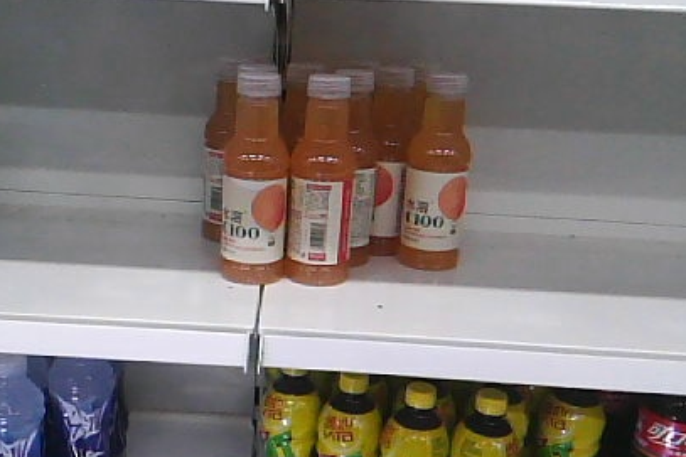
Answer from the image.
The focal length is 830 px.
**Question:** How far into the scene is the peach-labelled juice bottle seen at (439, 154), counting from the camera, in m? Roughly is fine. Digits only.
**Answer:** 0.84

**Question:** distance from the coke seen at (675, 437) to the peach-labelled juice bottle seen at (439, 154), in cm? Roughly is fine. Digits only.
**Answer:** 39

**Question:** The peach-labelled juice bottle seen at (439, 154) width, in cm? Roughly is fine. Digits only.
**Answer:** 6

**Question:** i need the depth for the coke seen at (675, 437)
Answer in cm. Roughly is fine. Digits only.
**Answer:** 88

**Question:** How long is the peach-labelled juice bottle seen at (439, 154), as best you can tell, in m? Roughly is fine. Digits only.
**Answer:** 0.20

